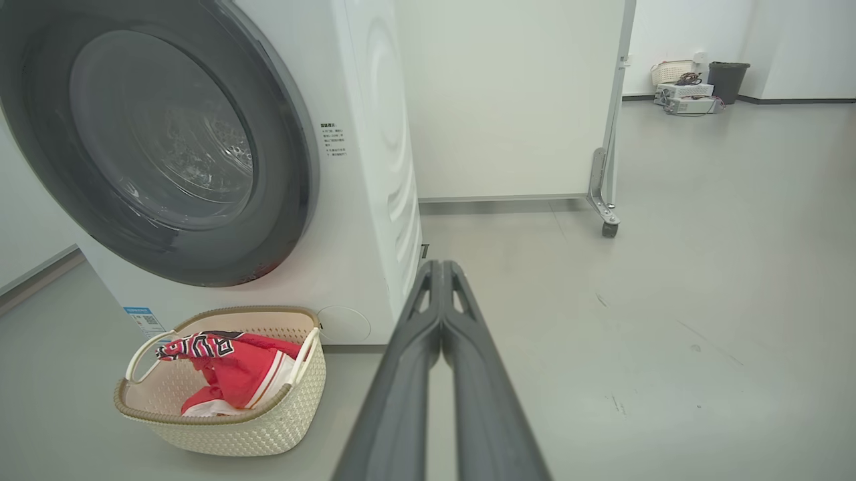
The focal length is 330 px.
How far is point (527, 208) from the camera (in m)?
1.123
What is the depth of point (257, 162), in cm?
42.9
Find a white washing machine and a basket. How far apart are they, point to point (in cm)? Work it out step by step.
White washing machine: at (206, 114), depth ≈ 45.7 cm
Basket: at (257, 433), depth ≈ 43.4 cm
Offset in the image plane ≈ 44.3 cm
Depth offset = 45.7 - 43.4 = 2.3 cm
Total distance = sqrt(offset in the image plane^2 + depth offset^2) = sqrt(44.3^2 + 2.3^2) = 44.4 cm
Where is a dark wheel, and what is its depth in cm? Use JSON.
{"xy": [610, 228], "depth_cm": 91.4}
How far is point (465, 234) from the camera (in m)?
1.014
